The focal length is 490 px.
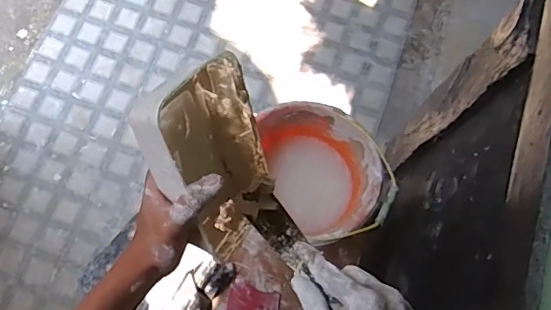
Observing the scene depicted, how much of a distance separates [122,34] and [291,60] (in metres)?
0.58

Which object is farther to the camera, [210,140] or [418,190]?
[418,190]

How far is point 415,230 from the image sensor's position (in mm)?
1068

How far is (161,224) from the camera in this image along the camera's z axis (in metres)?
0.38

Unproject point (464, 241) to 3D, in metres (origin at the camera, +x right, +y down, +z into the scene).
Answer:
(0.305, 0.141, 0.816)

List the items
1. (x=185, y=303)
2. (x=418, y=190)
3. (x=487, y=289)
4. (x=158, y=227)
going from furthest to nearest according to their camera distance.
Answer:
(x=418, y=190) → (x=185, y=303) → (x=487, y=289) → (x=158, y=227)

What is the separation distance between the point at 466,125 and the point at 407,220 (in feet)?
0.97

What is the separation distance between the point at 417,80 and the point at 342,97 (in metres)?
0.27

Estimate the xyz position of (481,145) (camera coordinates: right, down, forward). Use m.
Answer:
(0.357, -0.017, 0.882)

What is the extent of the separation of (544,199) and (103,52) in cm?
141.4

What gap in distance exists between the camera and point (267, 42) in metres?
1.67

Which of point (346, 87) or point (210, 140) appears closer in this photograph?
point (210, 140)

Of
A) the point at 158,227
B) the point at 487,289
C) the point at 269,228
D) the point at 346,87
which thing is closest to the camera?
the point at 158,227

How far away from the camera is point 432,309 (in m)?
0.87

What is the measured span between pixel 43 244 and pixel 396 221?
1.02m

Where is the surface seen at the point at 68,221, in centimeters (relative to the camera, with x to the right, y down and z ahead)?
(-63.5, 20.4, 144.2)

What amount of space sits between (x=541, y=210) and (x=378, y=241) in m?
0.70

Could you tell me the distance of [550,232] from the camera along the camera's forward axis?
1.928ft

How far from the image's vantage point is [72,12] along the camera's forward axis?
1644 mm

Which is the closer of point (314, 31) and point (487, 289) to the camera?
point (487, 289)

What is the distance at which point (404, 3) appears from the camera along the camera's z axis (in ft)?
5.62

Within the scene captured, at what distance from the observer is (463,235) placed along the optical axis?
0.83 m

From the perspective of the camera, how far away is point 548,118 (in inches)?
25.39
